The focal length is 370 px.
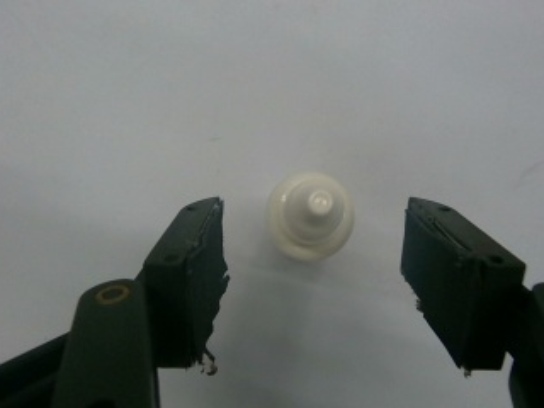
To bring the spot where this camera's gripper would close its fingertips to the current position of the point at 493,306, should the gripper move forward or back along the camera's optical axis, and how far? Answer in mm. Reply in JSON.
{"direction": "back", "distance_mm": 43}

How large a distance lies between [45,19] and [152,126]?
8.0 centimetres

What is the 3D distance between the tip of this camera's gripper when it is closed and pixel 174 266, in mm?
52

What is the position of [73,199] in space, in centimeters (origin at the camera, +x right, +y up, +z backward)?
(-9.4, 0.2, -17.8)

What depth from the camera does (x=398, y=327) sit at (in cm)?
16.7

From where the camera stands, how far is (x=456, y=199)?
0.568ft

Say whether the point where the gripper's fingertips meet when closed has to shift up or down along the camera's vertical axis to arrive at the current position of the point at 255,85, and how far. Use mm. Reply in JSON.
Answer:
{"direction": "up", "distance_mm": 65}

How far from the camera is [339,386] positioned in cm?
16.5

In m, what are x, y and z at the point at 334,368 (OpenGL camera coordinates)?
(0.028, -0.074, -0.166)

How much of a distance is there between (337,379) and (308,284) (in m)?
0.04

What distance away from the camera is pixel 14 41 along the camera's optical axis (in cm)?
18.8

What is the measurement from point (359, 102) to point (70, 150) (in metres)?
0.14

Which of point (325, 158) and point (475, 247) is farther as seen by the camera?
point (325, 158)

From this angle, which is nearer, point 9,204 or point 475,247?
point 475,247

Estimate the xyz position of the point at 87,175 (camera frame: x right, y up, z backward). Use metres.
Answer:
(-0.088, 0.013, -0.179)

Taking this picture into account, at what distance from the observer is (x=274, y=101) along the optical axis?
7.12 inches

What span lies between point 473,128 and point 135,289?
0.17 metres

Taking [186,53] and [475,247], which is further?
[186,53]

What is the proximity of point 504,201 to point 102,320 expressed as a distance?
17.9cm

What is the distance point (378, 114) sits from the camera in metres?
0.18

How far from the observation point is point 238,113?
181 mm

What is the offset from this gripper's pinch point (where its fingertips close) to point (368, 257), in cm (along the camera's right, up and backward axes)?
(3.3, -1.9, -5.9)

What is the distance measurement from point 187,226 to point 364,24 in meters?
0.15

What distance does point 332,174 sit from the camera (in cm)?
17.6

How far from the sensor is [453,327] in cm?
7.6
